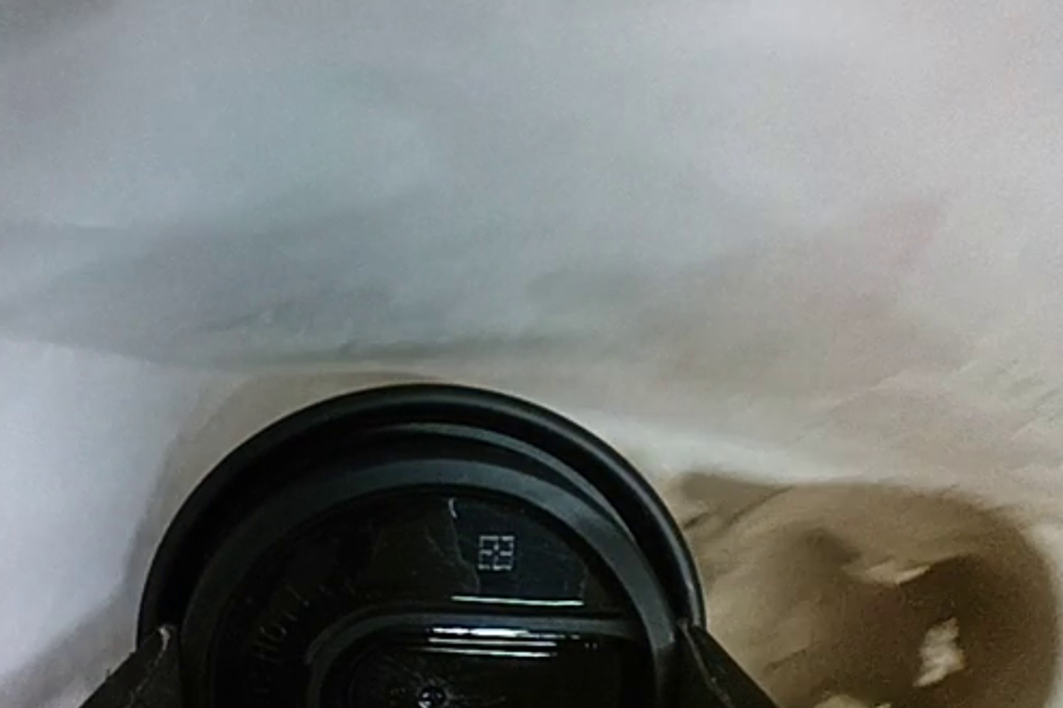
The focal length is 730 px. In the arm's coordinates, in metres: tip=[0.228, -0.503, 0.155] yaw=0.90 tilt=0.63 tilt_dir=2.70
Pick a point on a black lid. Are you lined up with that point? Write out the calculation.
Black lid: at (426, 593)
Going straight down, the gripper lands at: (430, 674)
Offset right in the picture ≈ 0.001 m
Offset up in the picture ≈ 0.013 m
Picture right, in the arm's axes = (cos(yaw), sin(yaw)) = (cos(0.90), sin(0.90)) = (0.622, 0.783)
Picture up, in the arm's axes = (-sin(yaw), cos(yaw)) = (-0.783, 0.622)
Move = offset right · picture right + offset up · picture up = 0.001 · (0.622, 0.783) + 0.013 · (-0.783, 0.622) = (-0.010, 0.009) m
New position = tip + move = (0.228, -0.503) + (-0.010, 0.009) = (0.218, -0.494) m
Distance to move = √((-0.010)² + 0.009²) = 0.013 m
Lined up (within 0.02 m)? 0.013 < 0.02, so yes
